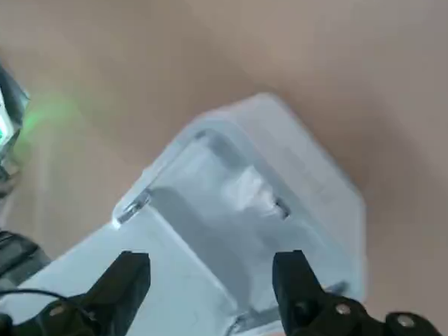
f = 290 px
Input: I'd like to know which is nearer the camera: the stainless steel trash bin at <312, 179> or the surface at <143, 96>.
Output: stainless steel trash bin at <312, 179>
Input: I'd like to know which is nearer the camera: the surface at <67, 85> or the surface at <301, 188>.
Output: surface at <301, 188>
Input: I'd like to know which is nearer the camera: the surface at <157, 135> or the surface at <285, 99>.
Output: surface at <285, 99>
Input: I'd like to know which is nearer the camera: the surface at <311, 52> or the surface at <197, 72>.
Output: surface at <311, 52>
